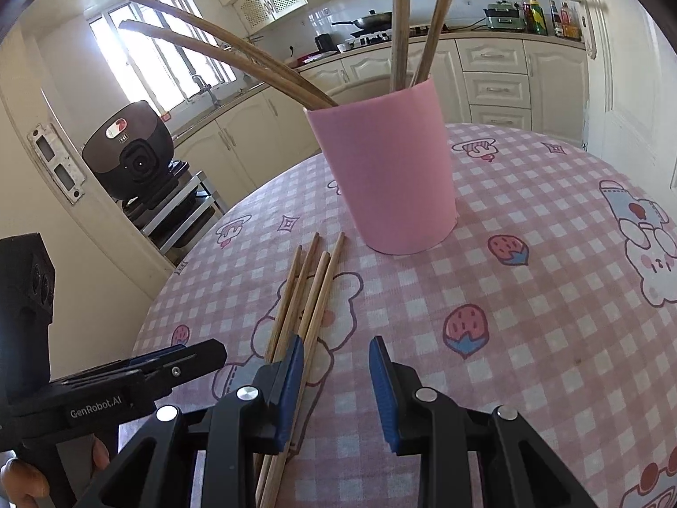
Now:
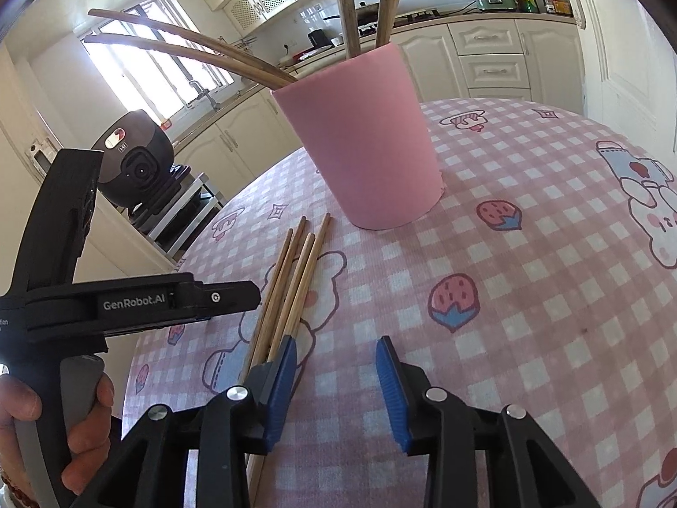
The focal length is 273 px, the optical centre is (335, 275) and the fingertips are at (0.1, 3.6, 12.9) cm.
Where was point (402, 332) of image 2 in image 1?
[419, 356]
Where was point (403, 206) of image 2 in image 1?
[419, 234]
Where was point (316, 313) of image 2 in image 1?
[334, 333]
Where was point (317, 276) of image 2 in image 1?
[334, 296]
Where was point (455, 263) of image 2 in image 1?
[468, 294]
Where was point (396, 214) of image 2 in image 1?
[412, 241]
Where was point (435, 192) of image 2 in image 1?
[450, 222]
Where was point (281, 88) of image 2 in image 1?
[320, 109]
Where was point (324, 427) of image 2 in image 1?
[345, 442]
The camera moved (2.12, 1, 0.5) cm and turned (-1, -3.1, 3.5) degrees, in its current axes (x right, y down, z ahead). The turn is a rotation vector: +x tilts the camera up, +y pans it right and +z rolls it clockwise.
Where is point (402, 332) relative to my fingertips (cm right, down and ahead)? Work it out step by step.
Same point in image 1: (419, 356)
Lens distortion: too large to triangulate
Estimated depth ≈ 12.8 cm
Right of the camera ≈ 3.3 cm
Down from the camera ≈ 2.8 cm
Offset = (right, down, depth) - fingertips = (3.3, 2.8, 12.8) - (0.1, 3.6, 12.9) = (3.2, -0.8, -0.1) cm
Is that point where the fingertips would close? maybe
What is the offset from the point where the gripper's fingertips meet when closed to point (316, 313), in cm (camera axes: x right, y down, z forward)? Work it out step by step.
Same point in image 1: (334, 333)
Lens distortion: small
Corrected for the turn = (334, 333) rotated by (1, 3.1, -3.5) degrees = (352, 328)
Disparity in x = 352 - 316 = 36 px
Pixels from centre = 352 - 335 = 17 px
Depth = (focal length · move right - pixels from centre · move ahead) / disparity = (273 · 2.12 - 17 · 0.5) / 36 = (578.76 - 8.5) / 36 = 570.26 / 36 = 15.8 cm
Right of the camera = (x - centre x) · depth / focal length = (316 - 335) · 15.8 / 273 = -1.1 cm
Down from the camera = (y - centre y) · depth / focal length = (313 - 275) · 15.8 / 273 = 2.2 cm
Offset = (right, down, depth) - fingertips = (-1.1, 2.2, 15.8) - (0.1, 3.6, 12.9) = (-1.2, -1.4, 2.9) cm
Is that point where the fingertips would close? no
